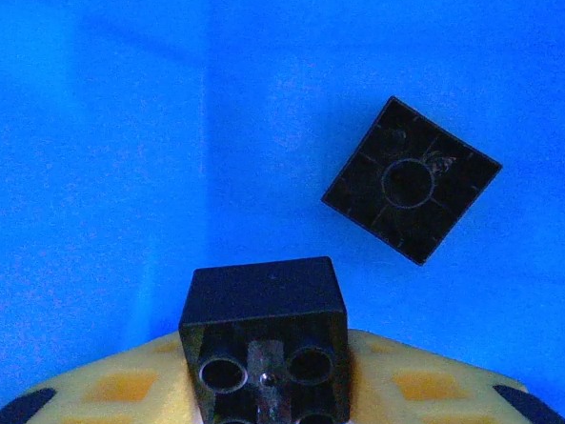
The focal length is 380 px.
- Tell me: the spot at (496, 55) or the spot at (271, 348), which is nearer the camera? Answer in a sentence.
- The spot at (271, 348) sits closer.
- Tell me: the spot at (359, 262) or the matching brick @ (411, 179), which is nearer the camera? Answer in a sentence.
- The matching brick @ (411, 179) sits closer.
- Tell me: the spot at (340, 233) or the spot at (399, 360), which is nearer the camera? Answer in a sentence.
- The spot at (399, 360) sits closer.
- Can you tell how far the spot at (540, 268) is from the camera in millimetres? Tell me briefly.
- 117 millimeters or so.
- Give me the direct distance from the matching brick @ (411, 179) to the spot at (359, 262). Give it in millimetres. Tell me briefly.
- Straight line: 37 millimeters.
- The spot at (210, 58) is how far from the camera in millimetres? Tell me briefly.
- About 120 millimeters.
